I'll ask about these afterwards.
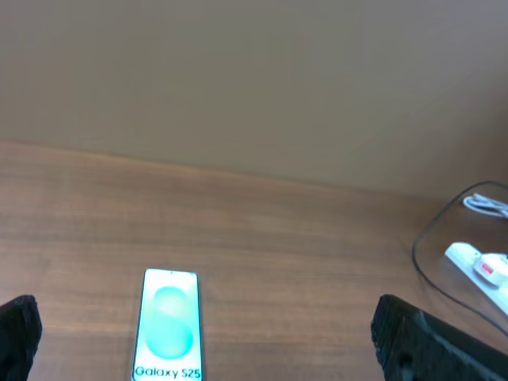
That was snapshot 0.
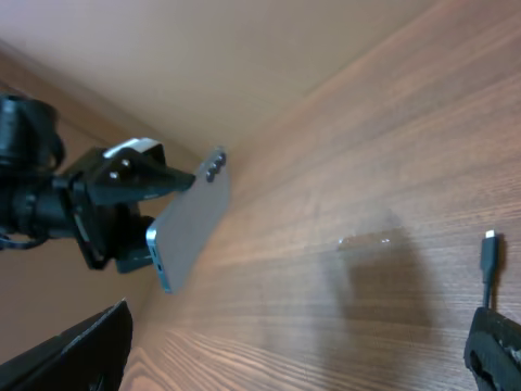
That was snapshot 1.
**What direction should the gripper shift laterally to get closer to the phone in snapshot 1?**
Left.

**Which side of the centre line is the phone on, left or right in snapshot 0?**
Left.

